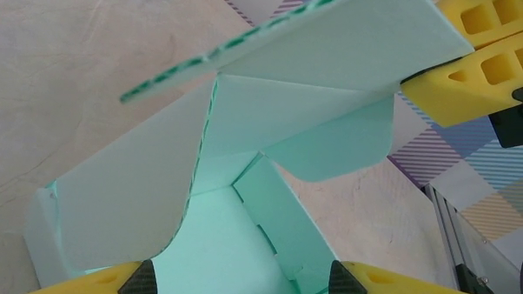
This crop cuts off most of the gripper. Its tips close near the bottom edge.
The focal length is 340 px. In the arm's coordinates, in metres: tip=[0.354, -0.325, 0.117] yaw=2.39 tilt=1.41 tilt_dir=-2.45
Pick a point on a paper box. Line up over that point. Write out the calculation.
Paper box: pixel (300, 96)
Where the gripper would land: below the picture
Offset right in the picture ≈ 0.002 m
Offset up in the picture ≈ 0.057 m
Picture right, in the arm's axes = (cos(yaw), sin(yaw)) = (cos(2.39), sin(2.39)) = (-0.731, 0.683)
Picture up, in the arm's axes = (-sin(yaw), cos(yaw)) = (-0.683, -0.731)
Move = offset right * picture right + offset up * picture up = 0.002 * (-0.731, 0.683) + 0.057 * (-0.683, -0.731) = (-0.040, -0.040) m
New position = tip + move = (0.354, -0.325) + (-0.040, -0.040) = (0.314, -0.365) m
Distance to move = sqrt((-0.040)^2 + (-0.040)^2) = 0.057 m
Already lined up (within 0.02 m)? 0.057 >= 0.02, so no
